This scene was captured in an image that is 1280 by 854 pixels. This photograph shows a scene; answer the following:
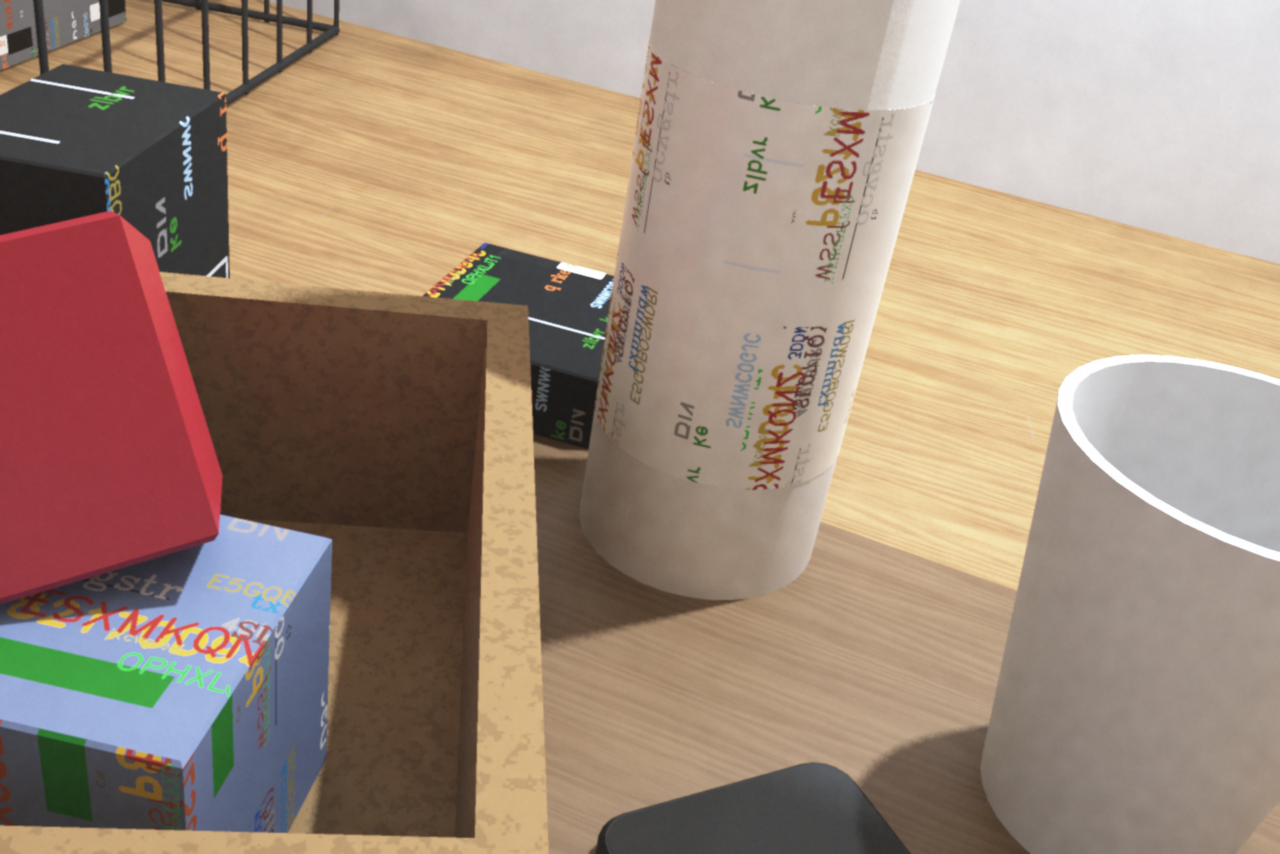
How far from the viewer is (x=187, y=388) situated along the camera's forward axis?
27.7cm

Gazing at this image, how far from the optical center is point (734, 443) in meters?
0.347

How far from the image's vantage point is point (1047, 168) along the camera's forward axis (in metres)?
0.743

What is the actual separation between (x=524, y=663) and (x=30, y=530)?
0.091m

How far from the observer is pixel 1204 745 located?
266 millimetres

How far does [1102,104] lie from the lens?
2.351 feet

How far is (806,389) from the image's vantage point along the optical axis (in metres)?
0.343

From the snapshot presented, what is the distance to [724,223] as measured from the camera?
0.317 meters

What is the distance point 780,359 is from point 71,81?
26.8cm

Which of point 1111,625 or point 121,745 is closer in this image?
point 121,745

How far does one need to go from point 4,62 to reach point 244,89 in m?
0.125

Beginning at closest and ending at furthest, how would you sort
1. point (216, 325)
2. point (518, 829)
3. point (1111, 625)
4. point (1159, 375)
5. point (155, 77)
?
point (518, 829)
point (1111, 625)
point (1159, 375)
point (216, 325)
point (155, 77)

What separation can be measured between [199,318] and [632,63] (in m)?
0.526

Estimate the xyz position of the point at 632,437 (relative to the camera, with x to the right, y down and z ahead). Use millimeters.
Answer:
(-2, 3, 359)

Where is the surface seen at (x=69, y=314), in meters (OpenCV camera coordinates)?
(-0.101, -0.020, 0.224)

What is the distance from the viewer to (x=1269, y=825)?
12.93 inches

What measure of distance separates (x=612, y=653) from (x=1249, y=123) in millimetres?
538

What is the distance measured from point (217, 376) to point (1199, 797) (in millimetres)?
266

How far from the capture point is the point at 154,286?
0.268 meters

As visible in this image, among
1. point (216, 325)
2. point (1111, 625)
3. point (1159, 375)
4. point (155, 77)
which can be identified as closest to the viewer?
point (1111, 625)

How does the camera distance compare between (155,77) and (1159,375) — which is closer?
(1159,375)

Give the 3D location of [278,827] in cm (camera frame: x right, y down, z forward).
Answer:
(-7.7, 8.5, 26.8)

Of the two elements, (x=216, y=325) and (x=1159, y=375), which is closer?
(x=1159, y=375)
